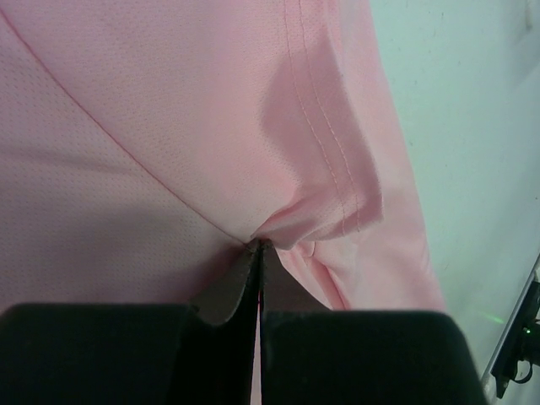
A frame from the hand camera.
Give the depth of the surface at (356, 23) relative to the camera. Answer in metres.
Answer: 0.164 m
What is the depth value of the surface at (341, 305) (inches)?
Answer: 7.6 in
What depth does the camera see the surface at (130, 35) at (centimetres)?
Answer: 10.1 cm
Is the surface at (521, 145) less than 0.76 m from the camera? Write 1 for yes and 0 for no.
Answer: 1
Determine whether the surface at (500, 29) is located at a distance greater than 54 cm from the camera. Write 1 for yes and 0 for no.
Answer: 0
